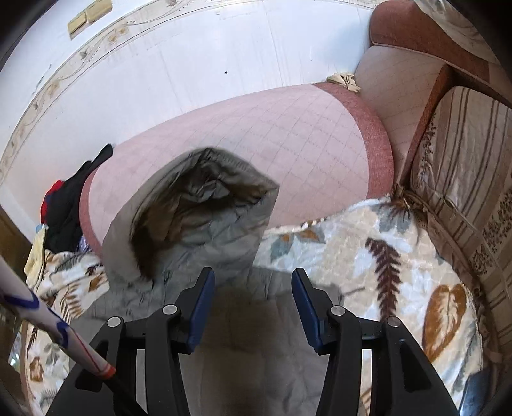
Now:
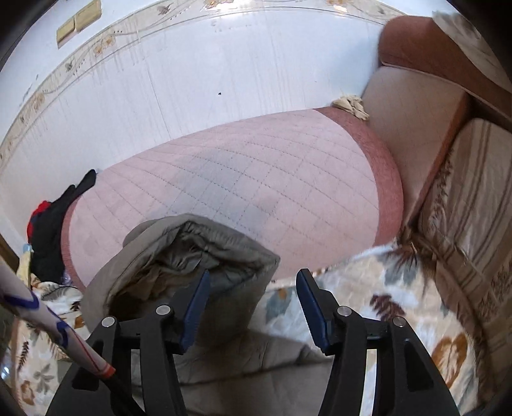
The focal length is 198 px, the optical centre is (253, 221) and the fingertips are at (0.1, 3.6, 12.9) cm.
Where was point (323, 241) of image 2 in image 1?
[319, 188]
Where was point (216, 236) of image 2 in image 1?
[228, 162]
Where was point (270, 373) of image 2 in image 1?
[275, 300]
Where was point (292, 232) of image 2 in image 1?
[291, 177]
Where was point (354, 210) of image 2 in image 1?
[345, 161]
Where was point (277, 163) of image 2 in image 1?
[276, 122]
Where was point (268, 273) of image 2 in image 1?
[271, 200]
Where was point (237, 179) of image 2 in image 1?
[244, 135]
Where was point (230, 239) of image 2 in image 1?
[239, 165]
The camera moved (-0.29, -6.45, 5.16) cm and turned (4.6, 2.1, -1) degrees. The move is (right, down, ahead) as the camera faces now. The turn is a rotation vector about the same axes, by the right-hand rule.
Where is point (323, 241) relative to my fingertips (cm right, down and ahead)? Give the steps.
In image 1: (319, 188)
Lens distortion: too large to triangulate
Depth ≈ 30.6 cm
Right of the camera ≈ 11.5 cm
Down from the camera ≈ 3.4 cm
Offset = (right, down, depth) - fingertips = (11.5, 3.4, 30.6) - (0.1, 3.6, 12.9) = (11.4, -0.2, 17.7) cm
Between the fingers? no
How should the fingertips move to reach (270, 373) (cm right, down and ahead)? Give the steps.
In image 1: (275, 300)
Lens distortion: too large to triangulate
Depth ≈ 19.0 cm
Right of the camera ≈ 2.2 cm
Down from the camera ≈ 19.0 cm
Offset = (right, down, depth) - fingertips = (2.2, 19.0, 19.0) - (0.1, 3.6, 12.9) = (2.1, 15.4, 6.1) cm
Between the fingers? no
